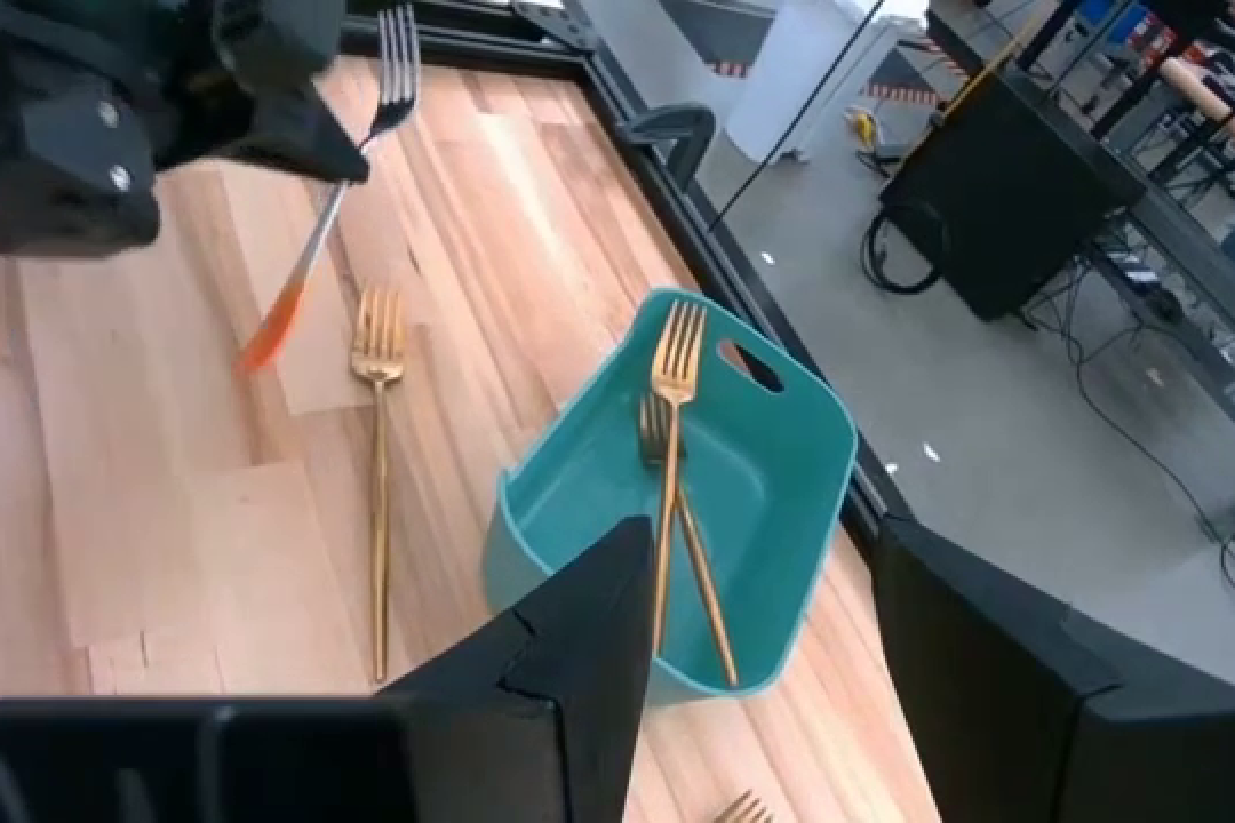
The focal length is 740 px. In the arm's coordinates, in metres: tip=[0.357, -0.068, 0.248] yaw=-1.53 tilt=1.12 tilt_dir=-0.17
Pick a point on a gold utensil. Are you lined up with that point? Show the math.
Gold utensil: pixel (652, 410)
Going straight down, the gripper lands: below the picture
Error right in the picture ~ 0.055 m
Error up in the picture ~ 0.225 m
Picture right, in the arm's axes = (cos(yaw), sin(yaw)) = (cos(-1.53), sin(-1.53)) = (0.041, -0.999)
Picture up, in the arm's axes = (-sin(yaw), cos(yaw)) = (0.999, 0.041)
Move = error right * picture right + error up * picture up = 0.055 * (0.041, -0.999) + 0.225 * (0.999, 0.041) = (0.227, -0.046) m
Goal = tip + move = (0.357, -0.068) + (0.227, -0.046) = (0.584, -0.114) m
Length of the move = sqrt(0.227**2 + (-0.046)**2) = 0.232 m
Lined up (within 0.02 m)? 0.232 >= 0.02, so no
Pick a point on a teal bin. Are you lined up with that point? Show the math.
Teal bin: pixel (769, 435)
Going straight down, the gripper lands: below the picture
Error right in the picture ~ 0.133 m
Error up in the picture ~ 0.234 m
Picture right, in the arm's axes = (cos(yaw), sin(yaw)) = (cos(-1.53), sin(-1.53)) = (0.041, -0.999)
Picture up, in the arm's axes = (-sin(yaw), cos(yaw)) = (0.999, 0.041)
Move = error right * picture right + error up * picture up = 0.133 * (0.041, -0.999) + 0.234 * (0.999, 0.041) = (0.239, -0.123) m
Goal = tip + move = (0.357, -0.068) + (0.239, -0.123) = (0.596, -0.191) m
Length of the move = sqrt(0.239**2 + (-0.123)**2) = 0.269 m
Lined up (within 0.02 m)? 0.269 >= 0.02, so no
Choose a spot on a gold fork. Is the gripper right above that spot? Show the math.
Gold fork: pixel (378, 316)
Going straight down, the gripper lands: below the picture
Error right in the picture ~ -0.103 m
Error up in the picture ~ 0.260 m
Picture right, in the arm's axes = (cos(yaw), sin(yaw)) = (cos(-1.53), sin(-1.53)) = (0.041, -0.999)
Picture up, in the arm's axes = (-sin(yaw), cos(yaw)) = (0.999, 0.041)
Move = error right * picture right + error up * picture up = -0.103 * (0.041, -0.999) + 0.260 * (0.999, 0.041) = (0.256, 0.114) m
Goal = tip + move = (0.357, -0.068) + (0.256, 0.114) = (0.613, 0.046) m
Length of the move = sqrt(0.256**2 + 0.114**2) = 0.280 m
Lined up (within 0.02 m)? 0.280 >= 0.02, so no
